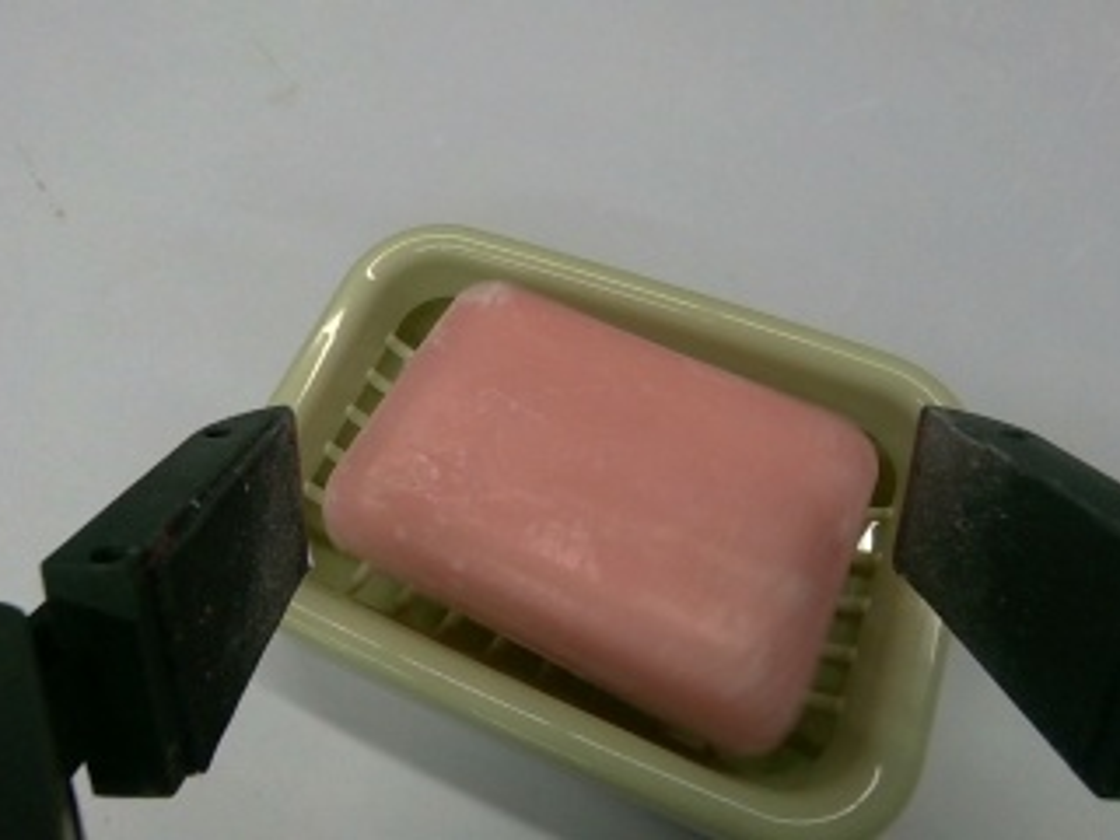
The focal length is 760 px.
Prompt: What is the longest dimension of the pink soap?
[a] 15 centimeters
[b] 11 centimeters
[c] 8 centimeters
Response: c

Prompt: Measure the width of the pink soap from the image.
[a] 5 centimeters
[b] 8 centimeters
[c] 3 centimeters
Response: a

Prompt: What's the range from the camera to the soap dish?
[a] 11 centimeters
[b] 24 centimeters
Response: a

